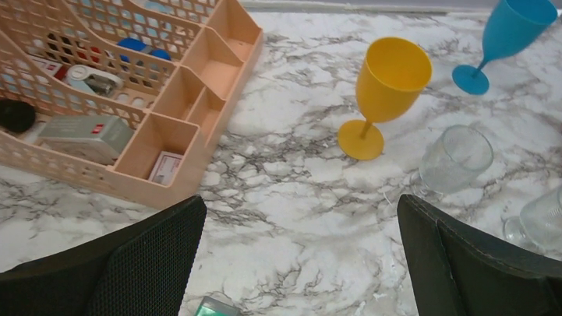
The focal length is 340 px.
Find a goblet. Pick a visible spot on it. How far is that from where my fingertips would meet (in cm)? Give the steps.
Where the fingertips would meet: at (300, 202), depth ≈ 14.9 cm
Goblet: at (397, 69), depth ≈ 42.9 cm
Forward = object depth - fingertip depth = 42.9 - 14.9 = 28.0 cm
Right of the fingertips ≈ 11.0 cm
Down from the fingertips ≈ -13.4 cm
Straight-line distance = √(forward² + right² + down²) = √(28.0² + 11.0² + (-13.4)²) = 32.9 cm
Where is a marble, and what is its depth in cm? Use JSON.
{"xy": [298, 260], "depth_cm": 42.3}
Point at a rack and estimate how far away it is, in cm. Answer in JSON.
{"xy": [159, 105], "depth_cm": 40.4}
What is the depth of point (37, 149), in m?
0.352
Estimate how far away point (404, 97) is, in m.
0.379
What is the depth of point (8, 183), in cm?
41.1
